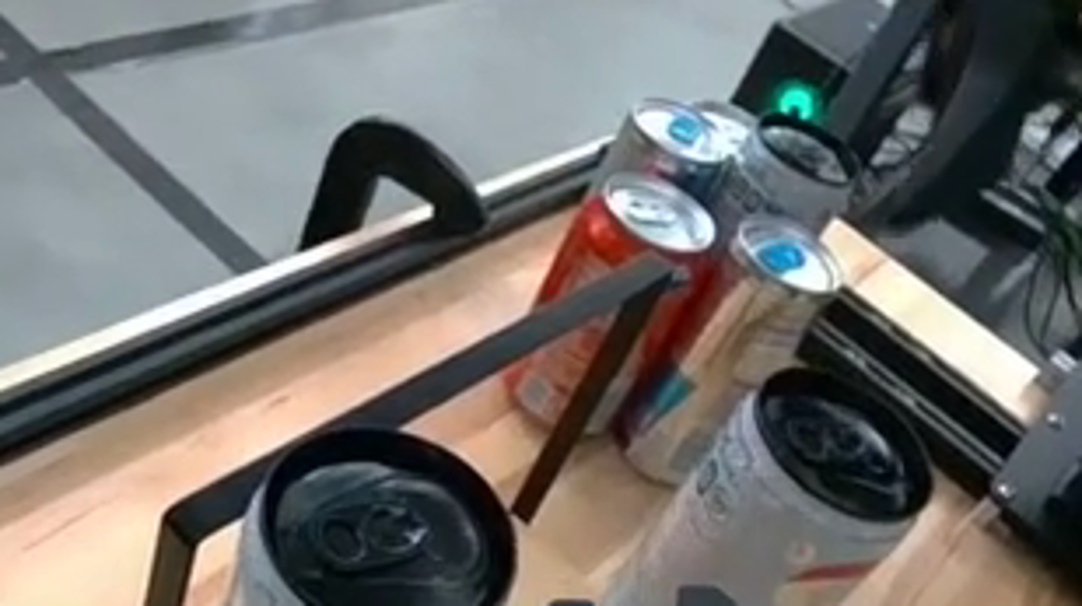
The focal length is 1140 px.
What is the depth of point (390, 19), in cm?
270.2
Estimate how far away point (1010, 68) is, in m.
0.324
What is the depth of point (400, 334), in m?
0.591
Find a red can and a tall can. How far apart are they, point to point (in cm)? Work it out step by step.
Red can: pixel (642, 218), depth ≈ 50.7 cm
Tall can: pixel (737, 345), depth ≈ 51.9 cm
Gap in the image plane ≈ 7.1 cm
Depth gap = 51.9 - 50.7 = 1.2 cm
Distance = √(gap in the image plane² + depth gap²) = √(7.1² + 1.2²) = 7.2 cm
